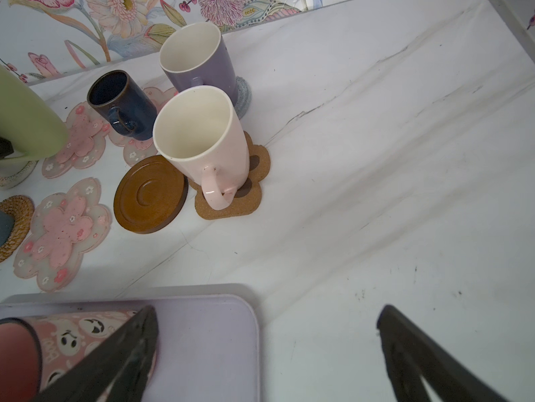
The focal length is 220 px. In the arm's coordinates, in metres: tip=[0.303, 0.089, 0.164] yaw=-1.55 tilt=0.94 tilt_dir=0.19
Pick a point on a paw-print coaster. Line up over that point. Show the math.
Paw-print coaster: at (245, 203)
Spot straight below the gripper: (295, 310)
Error right in the picture ≈ -0.055 m
Error up in the picture ≈ 0.114 m
Picture right, in the arm's axes = (cos(yaw), sin(yaw)) = (cos(-1.55), sin(-1.55)) = (0.021, -1.000)
Picture up, in the arm's axes = (-sin(yaw), cos(yaw)) = (1.000, 0.021)
Move = error right · picture right + error up · picture up = -0.055 · (0.021, -1.000) + 0.114 · (1.000, 0.021) = (0.113, 0.057) m
Target = tip + move = (0.303, 0.089) + (0.113, 0.057) = (0.416, 0.146) m
Length of the move = √(0.113² + 0.057²) = 0.127 m
Lined up to begin with (within 0.02 m)? 0.127 ≥ 0.02, so no
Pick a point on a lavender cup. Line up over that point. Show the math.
Lavender cup: at (194, 56)
Spot straight below the gripper: (295, 310)
Error right in the picture ≈ -0.118 m
Error up in the picture ≈ 0.307 m
Picture right, in the arm's axes = (cos(yaw), sin(yaw)) = (cos(-1.55), sin(-1.55)) = (0.021, -1.000)
Picture up, in the arm's axes = (-sin(yaw), cos(yaw)) = (1.000, 0.021)
Move = error right · picture right + error up · picture up = -0.118 · (0.021, -1.000) + 0.307 · (1.000, 0.021) = (0.305, 0.124) m
Target = tip + move = (0.303, 0.089) + (0.305, 0.124) = (0.608, 0.213) m
Length of the move = √(0.305² + 0.124²) = 0.329 m
Lined up to begin with (within 0.02 m)? 0.329 ≥ 0.02, so no
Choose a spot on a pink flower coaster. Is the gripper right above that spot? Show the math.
Pink flower coaster: at (72, 221)
Spot straight below the gripper: (295, 310)
Error right in the picture ≈ -0.326 m
Error up in the picture ≈ 0.114 m
Picture right, in the arm's axes = (cos(yaw), sin(yaw)) = (cos(-1.55), sin(-1.55)) = (0.021, -1.000)
Picture up, in the arm's axes = (-sin(yaw), cos(yaw)) = (1.000, 0.021)
Move = error right · picture right + error up · picture up = -0.326 · (0.021, -1.000) + 0.114 · (1.000, 0.021) = (0.107, 0.328) m
Target = tip + move = (0.303, 0.089) + (0.107, 0.328) = (0.410, 0.417) m
Length of the move = √(0.107² + 0.328²) = 0.345 m
Lined up (within 0.02 m)? 0.345 ≥ 0.02, so no
